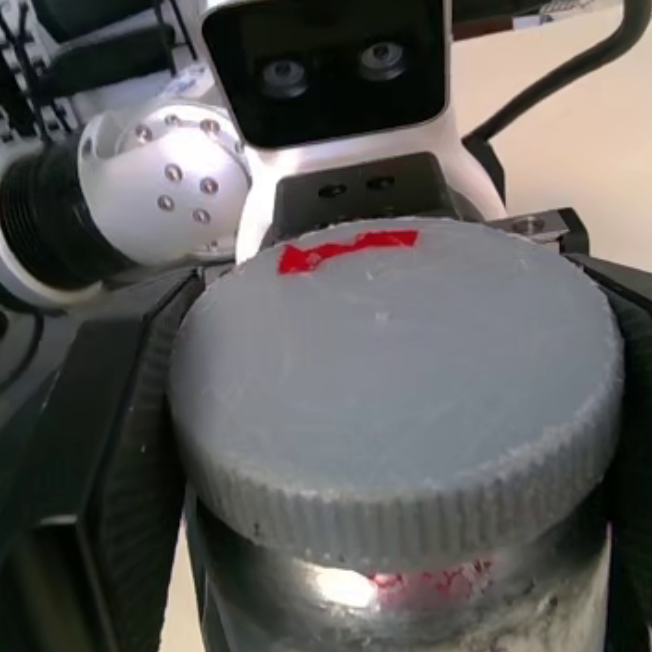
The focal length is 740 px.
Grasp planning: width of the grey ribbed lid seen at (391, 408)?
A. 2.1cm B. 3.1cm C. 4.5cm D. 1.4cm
C.
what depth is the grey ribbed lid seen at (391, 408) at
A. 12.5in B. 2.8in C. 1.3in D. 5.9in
B.
